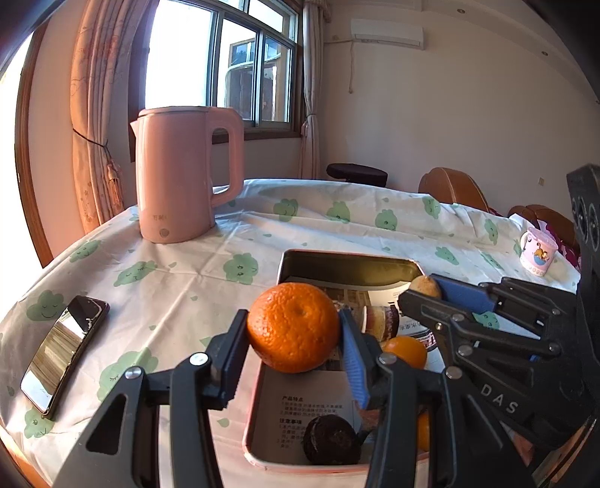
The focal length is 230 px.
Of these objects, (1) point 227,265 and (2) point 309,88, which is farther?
(2) point 309,88

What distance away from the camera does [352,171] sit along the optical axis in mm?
1957

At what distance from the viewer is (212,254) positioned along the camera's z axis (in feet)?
0.99

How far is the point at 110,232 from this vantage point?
29.5 cm

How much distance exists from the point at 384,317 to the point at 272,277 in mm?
139

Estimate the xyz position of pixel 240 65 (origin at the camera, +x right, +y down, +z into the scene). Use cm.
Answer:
(-39.5, -143.8, 124.8)

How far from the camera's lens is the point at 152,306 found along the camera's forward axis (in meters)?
0.21

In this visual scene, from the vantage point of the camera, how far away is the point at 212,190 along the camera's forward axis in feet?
1.18

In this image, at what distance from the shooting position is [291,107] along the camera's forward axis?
1.93m

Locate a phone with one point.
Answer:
(64, 353)

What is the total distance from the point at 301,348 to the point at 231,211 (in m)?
0.37

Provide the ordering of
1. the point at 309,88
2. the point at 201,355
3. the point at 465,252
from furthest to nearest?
the point at 309,88 > the point at 465,252 > the point at 201,355

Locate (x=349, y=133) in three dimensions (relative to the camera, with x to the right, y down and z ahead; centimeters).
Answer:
(61.6, -136.1, 221.7)

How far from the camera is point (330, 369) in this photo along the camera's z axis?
0.17 metres

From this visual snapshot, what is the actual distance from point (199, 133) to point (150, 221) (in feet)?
0.51

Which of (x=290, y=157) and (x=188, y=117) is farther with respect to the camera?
(x=290, y=157)

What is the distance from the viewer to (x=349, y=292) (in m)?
0.25

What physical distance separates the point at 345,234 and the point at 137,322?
1.053 feet
